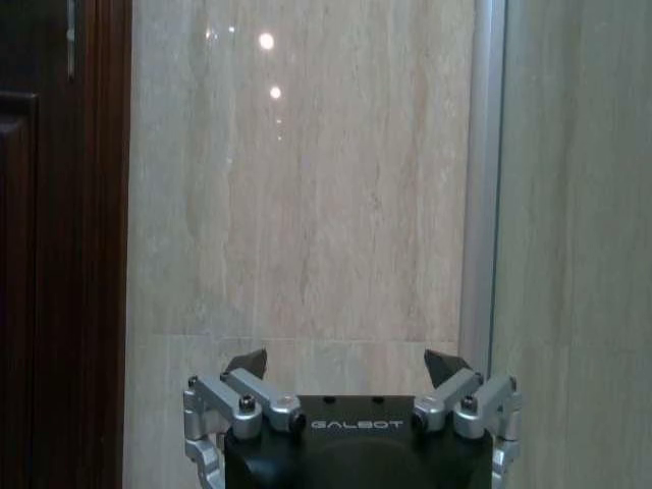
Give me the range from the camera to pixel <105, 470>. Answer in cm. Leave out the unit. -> 46
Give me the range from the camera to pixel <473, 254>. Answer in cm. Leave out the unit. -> 51
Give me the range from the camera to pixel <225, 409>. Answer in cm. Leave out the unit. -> 13
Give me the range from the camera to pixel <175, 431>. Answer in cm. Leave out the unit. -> 49
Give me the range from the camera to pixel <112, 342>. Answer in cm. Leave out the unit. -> 45
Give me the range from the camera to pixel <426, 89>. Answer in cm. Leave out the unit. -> 52
